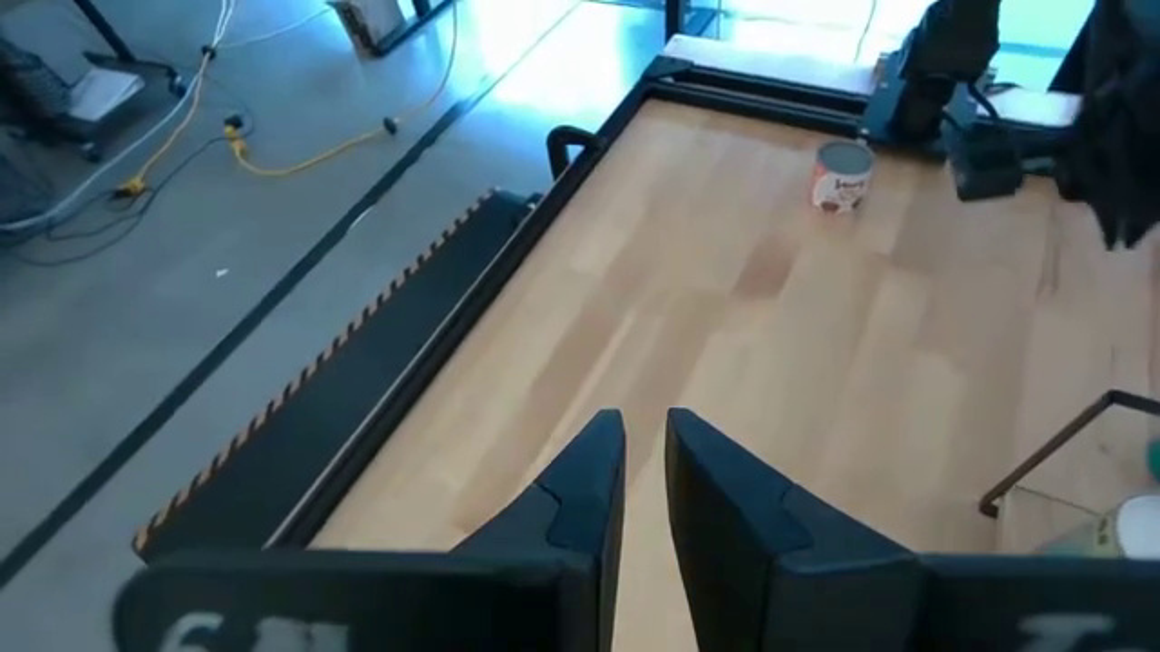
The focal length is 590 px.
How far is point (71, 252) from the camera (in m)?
2.23
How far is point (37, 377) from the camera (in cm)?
187.0
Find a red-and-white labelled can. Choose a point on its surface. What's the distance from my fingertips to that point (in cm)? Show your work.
Where the fingertips would meet: at (639, 434), depth ≈ 11.0 cm
Red-and-white labelled can: at (843, 165), depth ≈ 66.2 cm
Ahead = object depth − fingertip depth = 66.2 − 11.0 = 55.2 cm
Right of the fingertips ≈ 28.3 cm
Down from the fingertips ≈ -20.8 cm
Distance = √(ahead² + right² + down²) = √(55.2² + 28.3² + (-20.8)²) = 65.4 cm
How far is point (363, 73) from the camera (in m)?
2.74
